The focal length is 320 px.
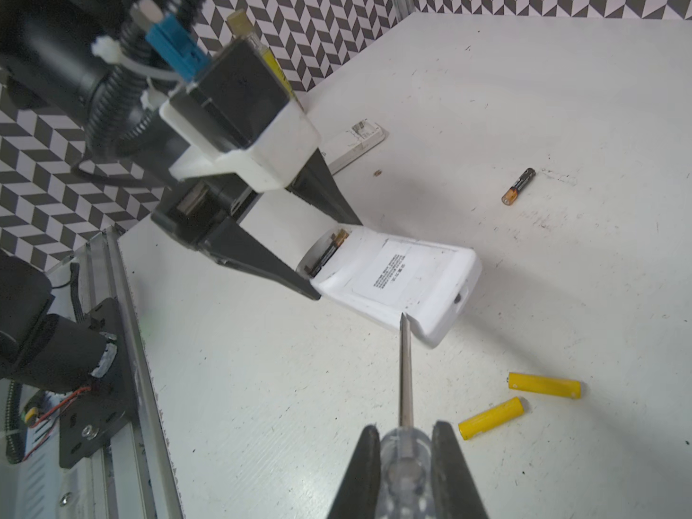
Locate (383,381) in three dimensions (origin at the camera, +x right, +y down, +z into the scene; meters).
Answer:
(0.031, 0.088, 0.240)

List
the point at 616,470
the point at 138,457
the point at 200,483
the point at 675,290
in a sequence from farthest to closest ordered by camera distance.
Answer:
1. the point at 138,457
2. the point at 200,483
3. the point at 675,290
4. the point at 616,470

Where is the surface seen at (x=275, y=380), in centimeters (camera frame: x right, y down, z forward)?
(-5.9, 10.0, 28.7)

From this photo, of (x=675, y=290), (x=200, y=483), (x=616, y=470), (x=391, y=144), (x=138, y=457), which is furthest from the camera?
(x=391, y=144)

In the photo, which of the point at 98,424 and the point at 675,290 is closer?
the point at 675,290

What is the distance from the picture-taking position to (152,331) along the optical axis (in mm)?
406

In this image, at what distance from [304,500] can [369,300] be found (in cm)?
14.6

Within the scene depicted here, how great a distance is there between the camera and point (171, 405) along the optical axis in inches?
12.83

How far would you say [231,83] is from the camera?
0.125 m

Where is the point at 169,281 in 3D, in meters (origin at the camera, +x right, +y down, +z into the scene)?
(-0.225, 0.028, 0.456)

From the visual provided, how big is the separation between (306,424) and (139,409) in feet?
0.628

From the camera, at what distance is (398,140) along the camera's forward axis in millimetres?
426

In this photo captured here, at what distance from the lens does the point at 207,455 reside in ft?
0.904

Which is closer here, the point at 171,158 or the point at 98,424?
the point at 171,158

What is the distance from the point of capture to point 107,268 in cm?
54.4

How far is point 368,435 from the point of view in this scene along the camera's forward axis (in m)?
0.082

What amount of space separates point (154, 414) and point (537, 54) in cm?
61.6

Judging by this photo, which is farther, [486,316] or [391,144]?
[391,144]

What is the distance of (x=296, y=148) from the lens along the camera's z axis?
0.466 feet

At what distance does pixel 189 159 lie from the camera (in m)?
0.178

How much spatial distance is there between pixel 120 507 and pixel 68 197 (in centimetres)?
50.1

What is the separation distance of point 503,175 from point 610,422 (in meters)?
0.226

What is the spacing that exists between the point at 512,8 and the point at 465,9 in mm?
108
